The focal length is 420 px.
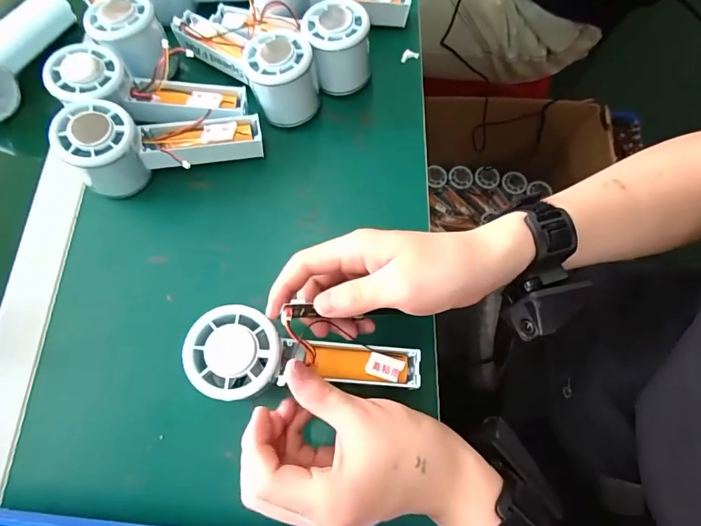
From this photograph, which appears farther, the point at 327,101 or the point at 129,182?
the point at 327,101

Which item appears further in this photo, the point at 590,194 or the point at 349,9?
the point at 349,9

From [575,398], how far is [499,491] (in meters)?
0.131

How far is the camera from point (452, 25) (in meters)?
0.636

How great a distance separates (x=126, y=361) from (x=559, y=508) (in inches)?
12.57

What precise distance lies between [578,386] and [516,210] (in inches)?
6.27

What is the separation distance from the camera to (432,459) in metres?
0.238

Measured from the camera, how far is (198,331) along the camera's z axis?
26.4 cm

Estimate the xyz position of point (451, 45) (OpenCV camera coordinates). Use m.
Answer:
(0.157, -0.338, 0.662)

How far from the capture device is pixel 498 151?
94.2 cm

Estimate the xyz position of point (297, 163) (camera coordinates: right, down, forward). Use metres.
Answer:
(-0.047, -0.089, 0.381)

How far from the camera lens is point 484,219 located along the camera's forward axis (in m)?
0.955

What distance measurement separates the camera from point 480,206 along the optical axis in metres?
0.998

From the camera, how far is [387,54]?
0.423 meters

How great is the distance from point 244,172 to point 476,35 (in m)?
0.487

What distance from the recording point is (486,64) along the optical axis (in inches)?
27.66

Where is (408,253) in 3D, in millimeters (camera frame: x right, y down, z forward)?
(35, -6, 258)

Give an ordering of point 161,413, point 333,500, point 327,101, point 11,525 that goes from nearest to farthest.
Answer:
point 333,500, point 11,525, point 161,413, point 327,101

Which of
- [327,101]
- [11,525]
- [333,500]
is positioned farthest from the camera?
[327,101]

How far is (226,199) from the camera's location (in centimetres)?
36.5

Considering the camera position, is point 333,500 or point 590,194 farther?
point 590,194

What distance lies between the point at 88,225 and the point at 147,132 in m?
0.090

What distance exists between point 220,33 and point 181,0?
0.072 meters
